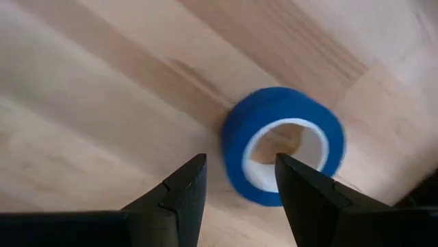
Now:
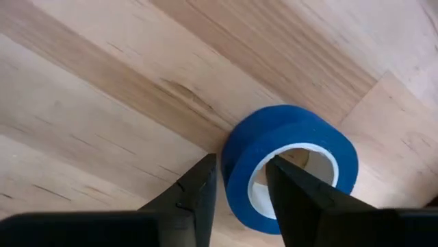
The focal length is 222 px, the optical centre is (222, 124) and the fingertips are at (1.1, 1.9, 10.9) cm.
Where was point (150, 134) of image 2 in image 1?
[155, 110]
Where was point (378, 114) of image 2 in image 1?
[368, 99]
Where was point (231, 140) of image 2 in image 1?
[230, 117]
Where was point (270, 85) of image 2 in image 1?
[270, 69]
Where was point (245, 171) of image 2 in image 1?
[241, 144]
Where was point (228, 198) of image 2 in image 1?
[227, 173]
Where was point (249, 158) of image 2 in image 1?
[245, 132]
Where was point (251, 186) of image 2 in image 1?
[245, 159]
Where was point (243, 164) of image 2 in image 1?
[240, 138]
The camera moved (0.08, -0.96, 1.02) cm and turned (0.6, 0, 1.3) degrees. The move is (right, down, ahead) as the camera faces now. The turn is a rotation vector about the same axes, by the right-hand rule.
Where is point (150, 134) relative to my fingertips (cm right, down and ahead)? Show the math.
Match in image 1: (155, 110)
Lens distortion: small
Without the rotation = (155, 110) rotated by (-0.6, 0, -1.3) degrees = (155, 114)
Shift in y = 114 - 134 = -20 px
Pixels from centre = 114 - 124 = -10 px
Depth = (focal length * move down - pixels from centre * move ahead) / shift = (222 * (-0.96) - (-10) * 1.02) / (-20) = (-213.12 - (-10.2)) / (-20) = -202.92 / (-20) = 10.1 cm
Right of the camera = (x - centre x) * depth / focal length = (150 - 222) * 10.1 / 222 = -3.3 cm
Down from the camera = (y - centre y) * depth / focal length = (134 - 124) * 10.1 / 222 = 0.5 cm
Offset = (right, down, depth) - fingertips = (-3.3, 0.5, 10.1) - (1.1, 1.9, 10.9) = (-4.4, -1.4, -0.8) cm
Is that point where the fingertips would close? maybe
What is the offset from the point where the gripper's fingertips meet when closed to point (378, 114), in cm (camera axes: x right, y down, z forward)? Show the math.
Match in image 1: (368, 99)
Lens distortion: small
Without the rotation = (368, 99) rotated by (-0.6, 0, -1.3) degrees = (367, 98)
Shift in y = 98 - 114 = -16 px
Pixels from centre = 98 - 124 = -26 px
Depth = (focal length * move down - pixels from centre * move ahead) / shift = (222 * (-0.96) - (-26) * 1.02) / (-16) = (-213.12 - (-26.52)) / (-16) = -186.6 / (-16) = 11.7 cm
Right of the camera ~ 8.4 cm
Down from the camera ~ -0.5 cm
Offset = (right, down, depth) - fingertips = (8.4, -0.5, 11.7) - (1.1, 1.9, 10.9) = (7.3, -2.4, 0.8) cm
Is that point where the fingertips would close? no
